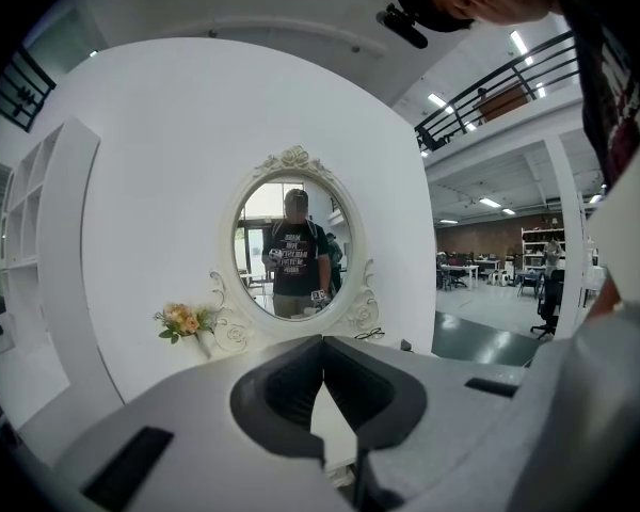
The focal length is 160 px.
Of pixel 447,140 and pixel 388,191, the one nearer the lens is pixel 388,191.
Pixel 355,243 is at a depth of 63.5 cm.
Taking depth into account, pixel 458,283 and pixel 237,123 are 626.1 cm apart.
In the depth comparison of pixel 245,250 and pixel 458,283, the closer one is pixel 245,250.
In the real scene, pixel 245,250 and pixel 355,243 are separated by 41.5 cm, point to point.
